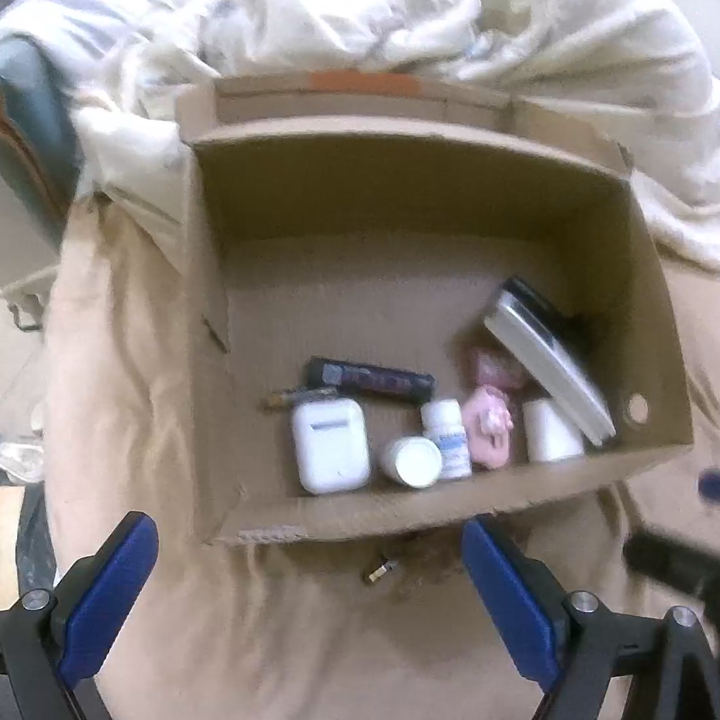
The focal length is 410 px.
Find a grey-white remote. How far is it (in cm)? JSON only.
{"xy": [551, 362], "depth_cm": 22.2}
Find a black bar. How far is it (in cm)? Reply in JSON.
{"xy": [371, 377], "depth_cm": 24.6}
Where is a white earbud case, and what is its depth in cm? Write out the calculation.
Location: (330, 444)
Endpoints: (295, 451), (367, 440)
Span in the image = sqrt((367 - 295)^2 + (451 - 440)^2) = 73 px
True span ≈ 4.3 cm
Depth = focal length * true span / span in the image = 410 * 4.3 / 73 = 24.2 cm
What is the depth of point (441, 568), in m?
0.223
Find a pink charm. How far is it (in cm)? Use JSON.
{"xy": [488, 421], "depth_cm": 23.8}
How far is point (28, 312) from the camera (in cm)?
85.5
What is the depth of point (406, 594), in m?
0.218
